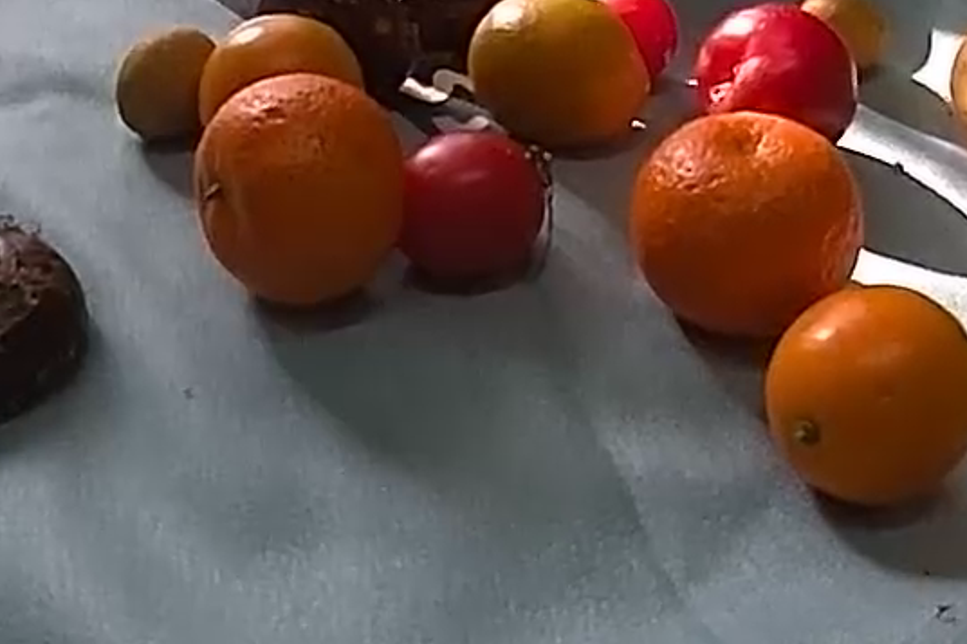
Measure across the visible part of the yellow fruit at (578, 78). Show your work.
Actual span ≈ 4.1 cm
Edges: (475, 32), (638, 105)
Span in pixels = √((638 − 475)² + (105 − 32)²) = 179 px
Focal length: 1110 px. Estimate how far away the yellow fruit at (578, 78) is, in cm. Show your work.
Distance from the camera = focal length × actual span ÷ span in pixels = 1110 × 4.1 ÷ 179 = 25.4 cm
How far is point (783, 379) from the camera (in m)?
0.174
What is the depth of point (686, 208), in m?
0.197
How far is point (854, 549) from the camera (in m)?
0.173
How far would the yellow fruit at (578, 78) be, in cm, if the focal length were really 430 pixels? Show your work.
Distance from the camera = focal length × actual span ÷ span in pixels = 430 × 4.1 ÷ 179 = 9.8 cm
